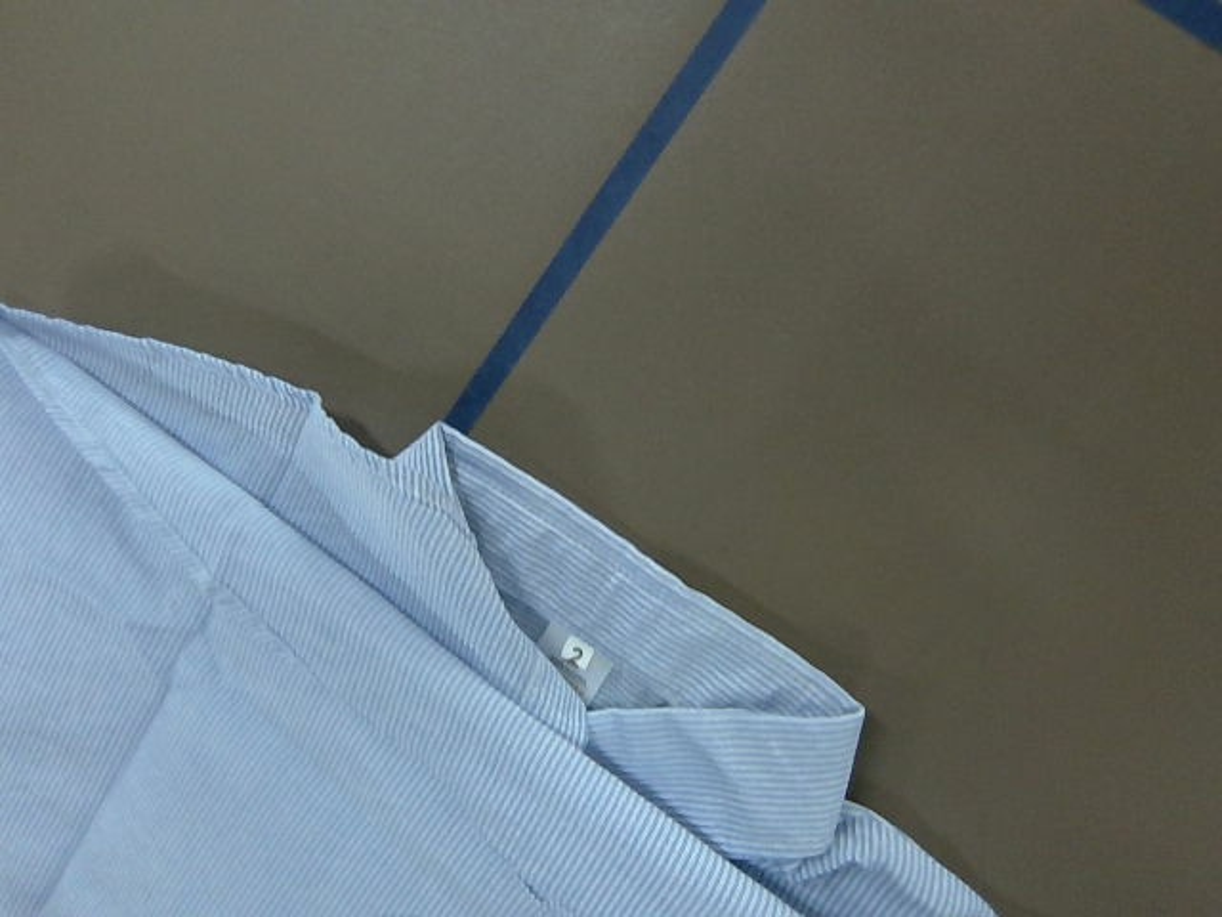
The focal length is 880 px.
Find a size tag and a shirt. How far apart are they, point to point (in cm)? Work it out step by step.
Size tag: pixel (583, 667), depth ~ 29.4 cm
Shirt: pixel (319, 677), depth ~ 31.7 cm
Gap across the image ~ 9.6 cm
Depth gap = 31.7 - 29.4 = 2.3 cm
Distance = sqrt(gap across the image**2 + depth gap**2) = sqrt(9.6**2 + 2.3**2) = 9.9 cm
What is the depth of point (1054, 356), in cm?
24.9
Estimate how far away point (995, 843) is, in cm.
26.6
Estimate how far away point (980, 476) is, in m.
0.257
